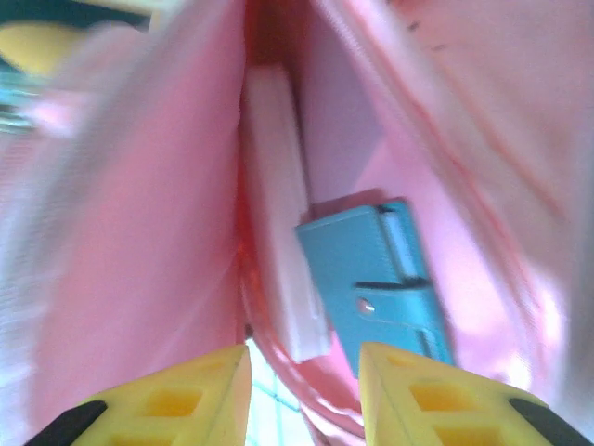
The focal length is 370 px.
What depth would a depth sensor at the camera report for point (27, 34)? [inches] Number only.
20.7
the depth at point (464, 388)? [inches] Number only.
2.6
Is point (368, 366) less than 5.1 in away from where the picture was taken? Yes or no?
yes
Find the real distance, not the image one, between point (23, 61) and point (464, 388). [inches] Number only.
29.9
For the log: distance between point (279, 417) and point (96, 413)? [inches] Number only.
18.4
